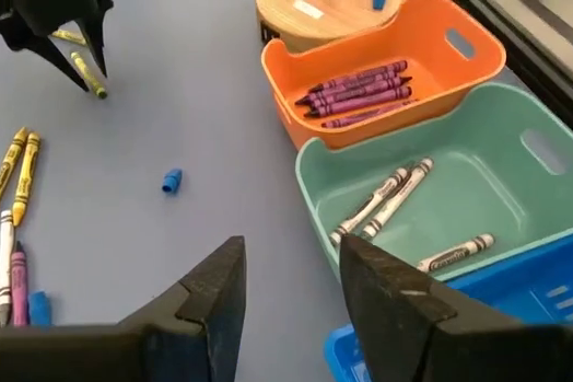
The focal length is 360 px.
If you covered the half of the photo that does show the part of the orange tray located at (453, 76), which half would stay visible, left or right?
left
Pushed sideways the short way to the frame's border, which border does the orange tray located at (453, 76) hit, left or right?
right
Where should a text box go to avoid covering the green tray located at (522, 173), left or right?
left
